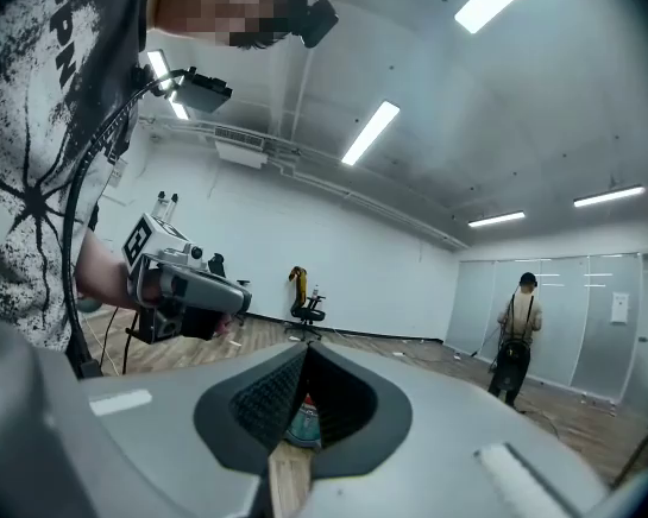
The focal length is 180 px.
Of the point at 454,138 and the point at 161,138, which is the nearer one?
the point at 454,138

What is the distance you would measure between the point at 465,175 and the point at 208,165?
5.486 metres

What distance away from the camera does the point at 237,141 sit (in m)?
2.804

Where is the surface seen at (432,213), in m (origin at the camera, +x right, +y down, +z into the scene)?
(2.972, -1.236, 4.487)

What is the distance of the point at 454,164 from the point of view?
283.1 cm

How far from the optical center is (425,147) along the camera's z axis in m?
2.706

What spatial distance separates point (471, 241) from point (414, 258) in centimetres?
195.1

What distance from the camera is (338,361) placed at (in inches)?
3.26

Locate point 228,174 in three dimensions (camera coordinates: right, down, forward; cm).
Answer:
(-206.6, -187.0, 340.7)

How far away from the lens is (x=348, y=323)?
3890mm

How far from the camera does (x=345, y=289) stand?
3.939 metres

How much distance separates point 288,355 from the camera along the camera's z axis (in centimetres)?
9.0

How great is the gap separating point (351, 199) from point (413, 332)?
3737 millimetres

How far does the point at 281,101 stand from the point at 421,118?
2.185 meters

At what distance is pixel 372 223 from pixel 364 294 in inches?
66.20

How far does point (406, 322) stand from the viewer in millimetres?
4306

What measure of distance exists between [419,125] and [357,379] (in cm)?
346.8

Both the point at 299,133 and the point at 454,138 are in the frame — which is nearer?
the point at 454,138

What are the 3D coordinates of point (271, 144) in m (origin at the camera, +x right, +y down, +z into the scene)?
(-0.989, -2.226, 3.035)

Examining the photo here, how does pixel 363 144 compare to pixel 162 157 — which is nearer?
pixel 363 144

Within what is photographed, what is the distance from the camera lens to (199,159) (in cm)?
321.8
